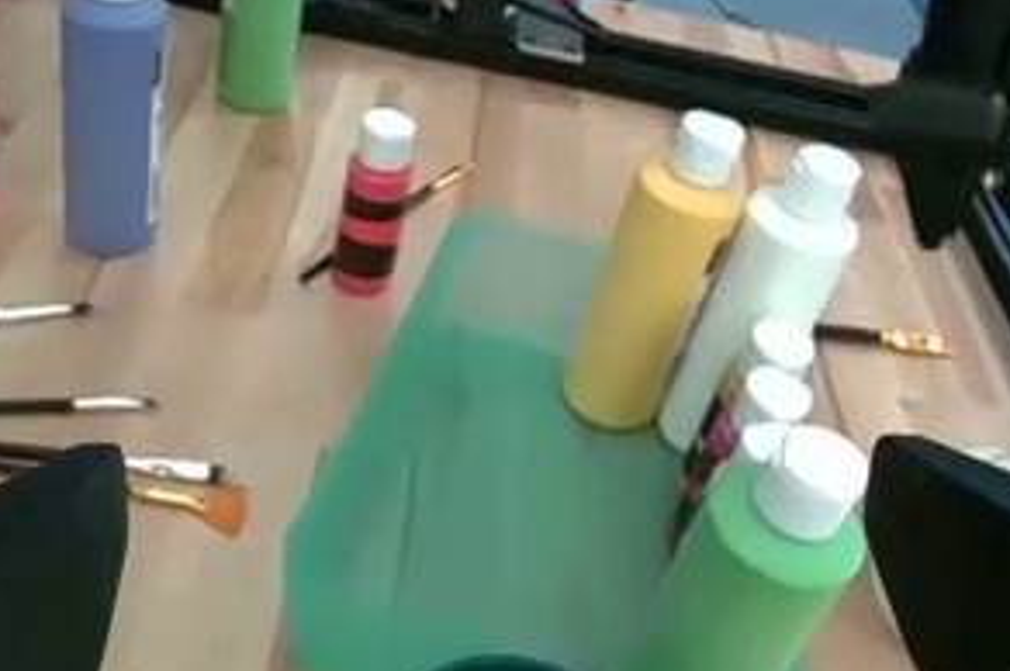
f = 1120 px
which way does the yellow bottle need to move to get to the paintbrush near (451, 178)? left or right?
Left.

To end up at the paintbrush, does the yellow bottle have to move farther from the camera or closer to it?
Farther.

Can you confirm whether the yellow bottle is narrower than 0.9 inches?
Nope.

